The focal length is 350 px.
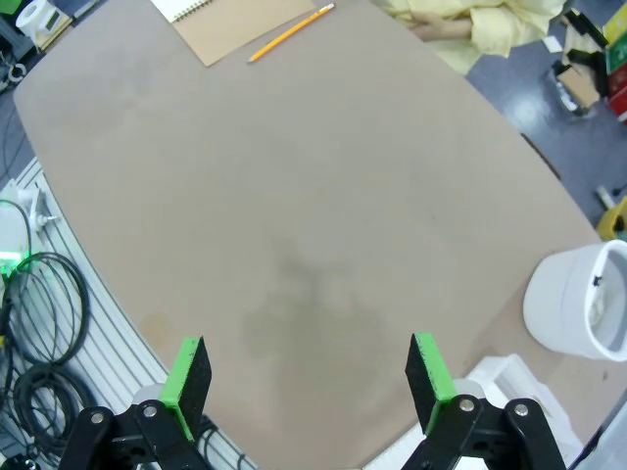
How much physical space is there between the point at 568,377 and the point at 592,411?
9.7cm

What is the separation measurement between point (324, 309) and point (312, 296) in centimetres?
2.3

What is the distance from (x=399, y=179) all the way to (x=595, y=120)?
188.0 centimetres

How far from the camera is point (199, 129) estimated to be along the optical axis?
46.5cm

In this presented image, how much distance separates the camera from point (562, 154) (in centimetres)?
142.7

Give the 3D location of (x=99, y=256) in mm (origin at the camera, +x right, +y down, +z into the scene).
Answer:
(-301, 18, 439)

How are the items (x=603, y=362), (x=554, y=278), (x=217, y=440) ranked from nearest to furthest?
(x=554, y=278), (x=603, y=362), (x=217, y=440)

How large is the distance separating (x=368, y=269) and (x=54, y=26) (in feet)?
5.798

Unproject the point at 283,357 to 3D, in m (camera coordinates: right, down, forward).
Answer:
(-0.036, 0.141, 0.420)

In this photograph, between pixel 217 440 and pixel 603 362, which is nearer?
pixel 603 362

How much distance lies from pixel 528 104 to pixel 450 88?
1.406 metres

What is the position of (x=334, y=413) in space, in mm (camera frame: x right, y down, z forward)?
(26, 213, 409)

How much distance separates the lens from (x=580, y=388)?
1.327ft

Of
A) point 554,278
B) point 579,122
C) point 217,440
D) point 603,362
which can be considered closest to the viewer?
point 554,278

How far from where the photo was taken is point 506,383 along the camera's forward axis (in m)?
0.385

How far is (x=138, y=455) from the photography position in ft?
0.275

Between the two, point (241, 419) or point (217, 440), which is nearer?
point (241, 419)

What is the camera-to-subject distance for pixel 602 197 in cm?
135.4

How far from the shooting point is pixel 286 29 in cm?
49.0

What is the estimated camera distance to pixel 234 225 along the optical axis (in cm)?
44.4

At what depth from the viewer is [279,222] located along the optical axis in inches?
17.50

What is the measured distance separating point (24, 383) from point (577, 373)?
39.06 inches
